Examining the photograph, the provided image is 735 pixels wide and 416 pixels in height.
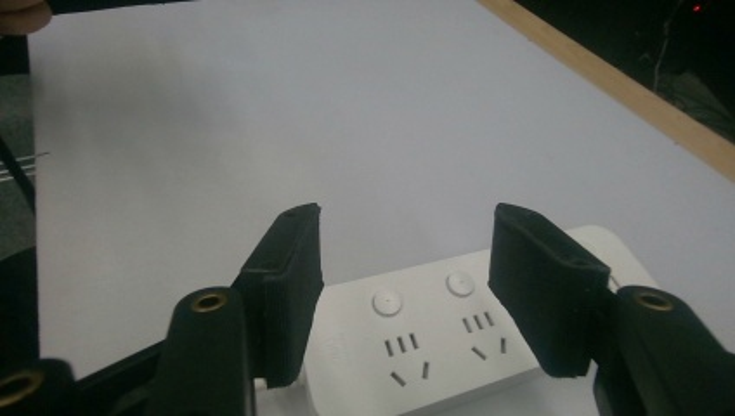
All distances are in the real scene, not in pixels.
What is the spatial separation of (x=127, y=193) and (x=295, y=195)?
0.11 meters

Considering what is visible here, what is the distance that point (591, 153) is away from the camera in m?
0.33

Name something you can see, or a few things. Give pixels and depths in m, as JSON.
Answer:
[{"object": "power strip", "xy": [434, 340], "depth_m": 0.182}]

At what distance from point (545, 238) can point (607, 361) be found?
26mm

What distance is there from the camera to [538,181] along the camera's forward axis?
0.30 metres

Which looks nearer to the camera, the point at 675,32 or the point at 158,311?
the point at 158,311

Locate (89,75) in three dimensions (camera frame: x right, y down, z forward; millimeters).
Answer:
(-242, -117, 327)

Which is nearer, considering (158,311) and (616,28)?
(158,311)

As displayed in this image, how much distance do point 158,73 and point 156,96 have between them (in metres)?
0.03

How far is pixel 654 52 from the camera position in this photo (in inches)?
62.00

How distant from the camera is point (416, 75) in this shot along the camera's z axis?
38.2cm

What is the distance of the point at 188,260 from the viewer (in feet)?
0.75

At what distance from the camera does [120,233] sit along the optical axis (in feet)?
0.77

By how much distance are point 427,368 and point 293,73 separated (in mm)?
294

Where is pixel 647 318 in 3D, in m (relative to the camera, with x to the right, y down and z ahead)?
(0.047, 0.018, 0.062)

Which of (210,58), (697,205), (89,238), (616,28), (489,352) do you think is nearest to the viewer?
(489,352)

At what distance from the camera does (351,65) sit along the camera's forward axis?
0.38m

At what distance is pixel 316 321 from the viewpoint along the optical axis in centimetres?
18.2
